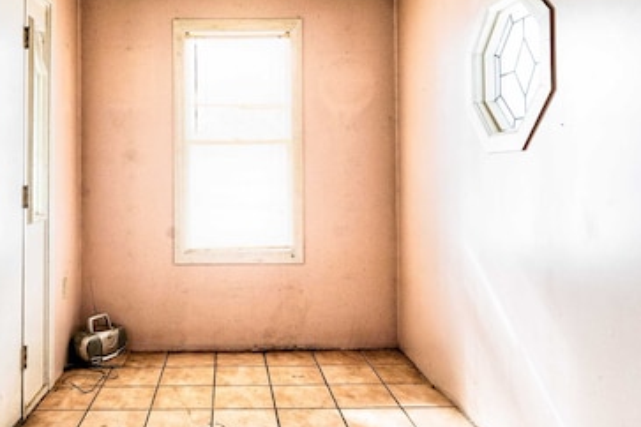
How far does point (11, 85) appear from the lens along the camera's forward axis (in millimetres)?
2562

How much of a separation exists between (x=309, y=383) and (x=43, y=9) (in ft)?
9.06

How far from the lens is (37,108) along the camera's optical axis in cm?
303

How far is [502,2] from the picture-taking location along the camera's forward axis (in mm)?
2650

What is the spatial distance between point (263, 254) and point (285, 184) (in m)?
0.55

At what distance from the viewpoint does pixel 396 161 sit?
427 cm

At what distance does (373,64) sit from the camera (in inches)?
165

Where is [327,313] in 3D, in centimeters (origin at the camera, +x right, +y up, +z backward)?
(3, -72, -425)

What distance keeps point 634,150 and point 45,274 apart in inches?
115

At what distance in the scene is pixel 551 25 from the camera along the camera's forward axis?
2255 millimetres

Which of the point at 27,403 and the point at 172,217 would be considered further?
the point at 172,217

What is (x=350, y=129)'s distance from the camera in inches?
166

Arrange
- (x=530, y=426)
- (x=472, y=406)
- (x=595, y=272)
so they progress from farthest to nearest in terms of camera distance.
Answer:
(x=472, y=406) → (x=530, y=426) → (x=595, y=272)

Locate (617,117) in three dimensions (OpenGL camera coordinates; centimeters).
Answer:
(94, 31, -192)

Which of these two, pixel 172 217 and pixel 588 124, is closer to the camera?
pixel 588 124

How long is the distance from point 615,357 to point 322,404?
5.58ft

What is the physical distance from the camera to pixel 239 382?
356 centimetres

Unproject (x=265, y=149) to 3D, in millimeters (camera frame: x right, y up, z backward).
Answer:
(-420, 485, -4167)

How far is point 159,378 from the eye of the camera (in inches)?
140

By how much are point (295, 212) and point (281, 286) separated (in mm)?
553

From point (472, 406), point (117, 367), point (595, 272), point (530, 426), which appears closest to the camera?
point (595, 272)

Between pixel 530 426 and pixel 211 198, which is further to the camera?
pixel 211 198

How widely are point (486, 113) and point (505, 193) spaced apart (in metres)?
0.48
